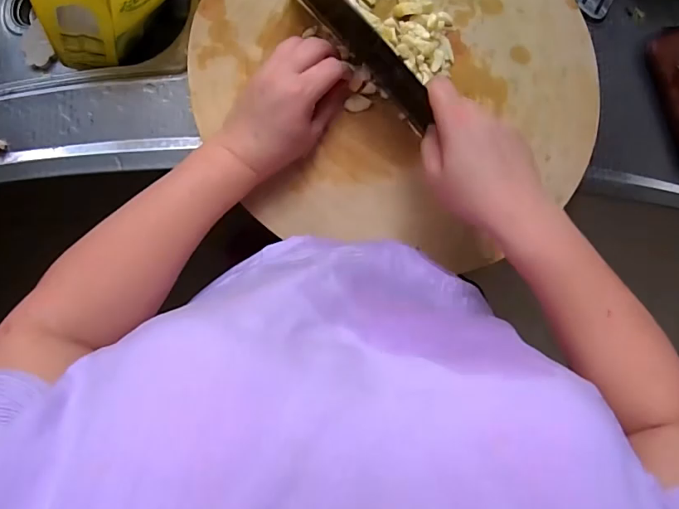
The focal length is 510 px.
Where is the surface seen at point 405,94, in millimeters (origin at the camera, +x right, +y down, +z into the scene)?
(58, -145, 442)

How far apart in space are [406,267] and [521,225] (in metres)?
0.10

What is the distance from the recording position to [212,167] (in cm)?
36.3

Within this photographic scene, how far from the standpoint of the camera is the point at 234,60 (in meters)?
0.42

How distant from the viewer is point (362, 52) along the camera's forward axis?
0.43 m

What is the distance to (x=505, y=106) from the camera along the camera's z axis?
45.6cm

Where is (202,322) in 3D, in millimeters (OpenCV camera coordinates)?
(-60, 29, 216)

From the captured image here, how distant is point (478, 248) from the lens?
1.529ft

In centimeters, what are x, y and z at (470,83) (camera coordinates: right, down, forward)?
(12.0, -16.3, 44.8)

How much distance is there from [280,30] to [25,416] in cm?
37.1

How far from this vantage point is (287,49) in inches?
14.88

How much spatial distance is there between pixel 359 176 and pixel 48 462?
0.34 m

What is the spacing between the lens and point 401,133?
1.459ft

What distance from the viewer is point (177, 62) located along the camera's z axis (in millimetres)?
481

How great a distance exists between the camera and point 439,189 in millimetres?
356

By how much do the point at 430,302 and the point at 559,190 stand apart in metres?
0.21
